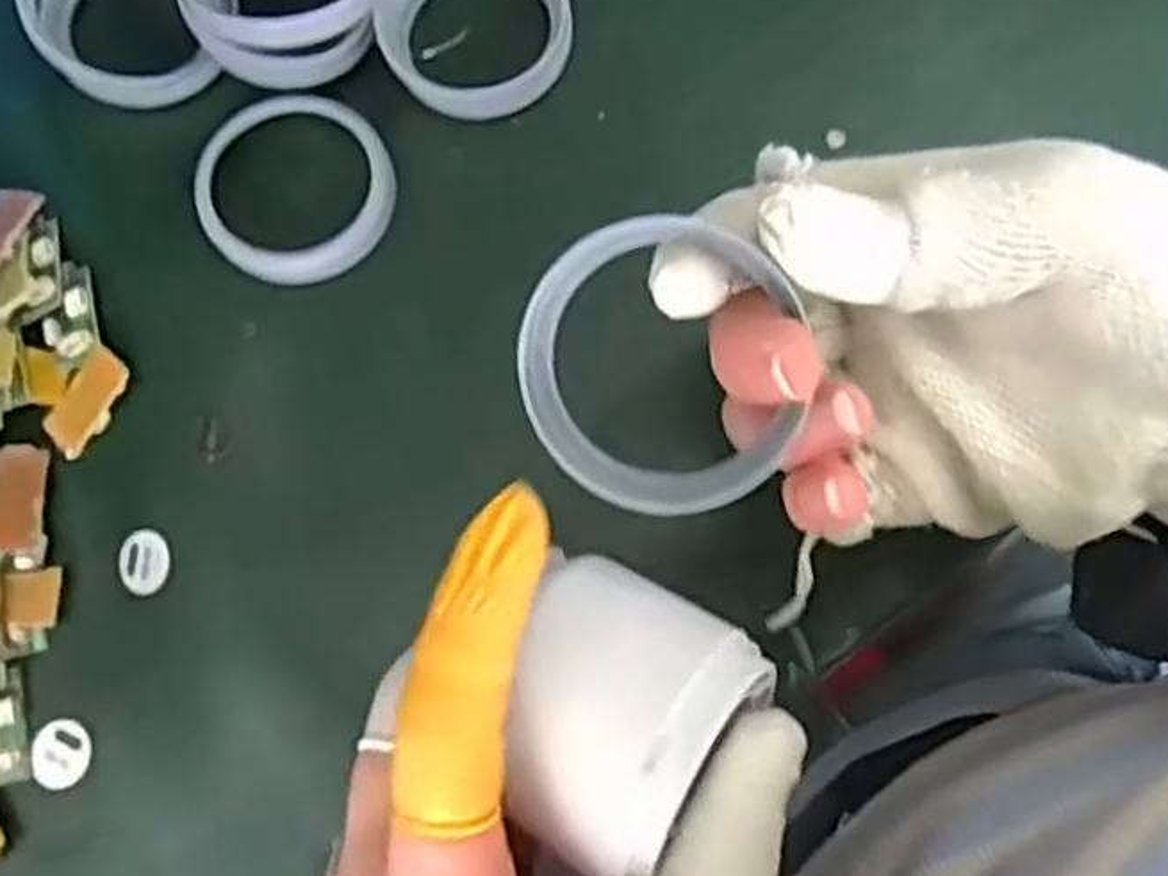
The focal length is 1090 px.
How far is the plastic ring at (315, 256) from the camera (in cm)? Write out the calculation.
Edges: (192, 190), (397, 190)
Physical size ≈ 6.3 cm
Size in pixels = 397 - 192 = 205 px
Distance from the camera = focal length · physical size / size in pixels = 1090 · 6.3 / 205 = 33.5 cm
